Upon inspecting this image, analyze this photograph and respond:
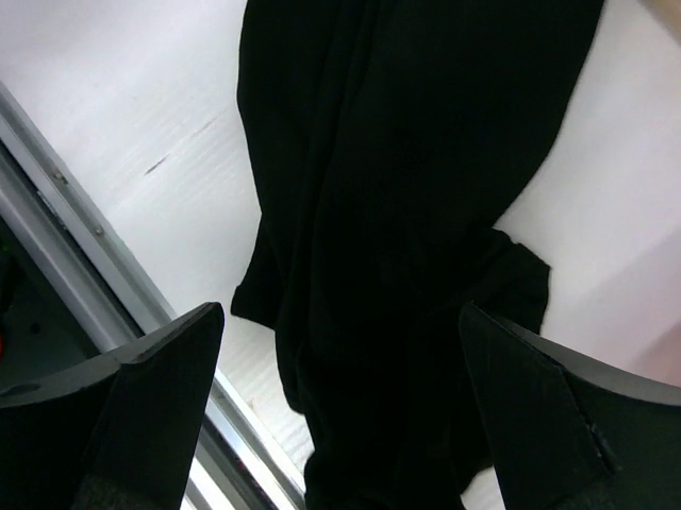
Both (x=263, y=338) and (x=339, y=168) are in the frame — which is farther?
(x=263, y=338)

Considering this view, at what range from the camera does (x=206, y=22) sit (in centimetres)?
23.2

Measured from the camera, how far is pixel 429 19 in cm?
18.7

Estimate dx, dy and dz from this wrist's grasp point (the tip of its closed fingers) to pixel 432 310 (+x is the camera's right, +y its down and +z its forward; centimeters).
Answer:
(3.9, 0.3, 2.9)

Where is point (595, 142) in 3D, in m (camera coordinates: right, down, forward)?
(0.126, -0.059, 0.208)

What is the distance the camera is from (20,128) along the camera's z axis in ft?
0.828

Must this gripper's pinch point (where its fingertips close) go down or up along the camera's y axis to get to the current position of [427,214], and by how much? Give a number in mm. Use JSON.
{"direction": "up", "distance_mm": 40}

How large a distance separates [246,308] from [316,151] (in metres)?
0.086

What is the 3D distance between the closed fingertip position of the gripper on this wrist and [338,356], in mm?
33

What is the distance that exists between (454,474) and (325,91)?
18.0cm

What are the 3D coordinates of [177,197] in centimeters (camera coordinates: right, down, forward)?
(-9.3, -3.5, 23.1)

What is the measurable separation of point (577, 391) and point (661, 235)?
6.88 inches

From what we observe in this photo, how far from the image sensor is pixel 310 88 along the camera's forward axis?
8.28 inches

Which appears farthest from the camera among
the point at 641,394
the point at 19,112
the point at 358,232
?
the point at 19,112

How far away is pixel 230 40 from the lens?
23.0 centimetres

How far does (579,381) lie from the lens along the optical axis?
0.078 meters

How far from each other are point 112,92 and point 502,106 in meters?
0.213

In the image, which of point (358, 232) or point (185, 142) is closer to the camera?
point (358, 232)

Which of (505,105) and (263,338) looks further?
(263,338)

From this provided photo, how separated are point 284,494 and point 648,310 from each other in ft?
0.687

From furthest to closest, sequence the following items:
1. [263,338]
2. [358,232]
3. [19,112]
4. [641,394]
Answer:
[19,112] > [263,338] > [358,232] > [641,394]

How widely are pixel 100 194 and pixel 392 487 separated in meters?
0.215

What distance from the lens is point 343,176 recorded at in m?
0.194

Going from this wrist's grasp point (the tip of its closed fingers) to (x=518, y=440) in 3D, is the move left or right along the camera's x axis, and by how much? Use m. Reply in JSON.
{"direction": "right", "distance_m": 0.044}

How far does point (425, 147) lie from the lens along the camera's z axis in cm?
19.1

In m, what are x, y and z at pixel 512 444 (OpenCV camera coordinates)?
(0.043, 0.047, 0.105)

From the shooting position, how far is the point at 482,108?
0.624 feet
